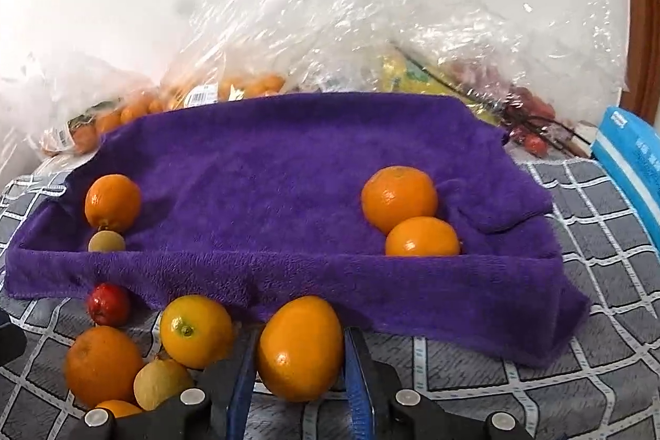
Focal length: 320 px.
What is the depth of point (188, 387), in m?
0.118
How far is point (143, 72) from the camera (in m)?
0.402
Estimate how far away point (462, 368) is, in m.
0.120
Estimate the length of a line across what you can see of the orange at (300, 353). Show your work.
Real size: about 3.9 cm
Opposite edges: (300, 297), (300, 402)
Size in pixels = 402 - 297 = 105 px
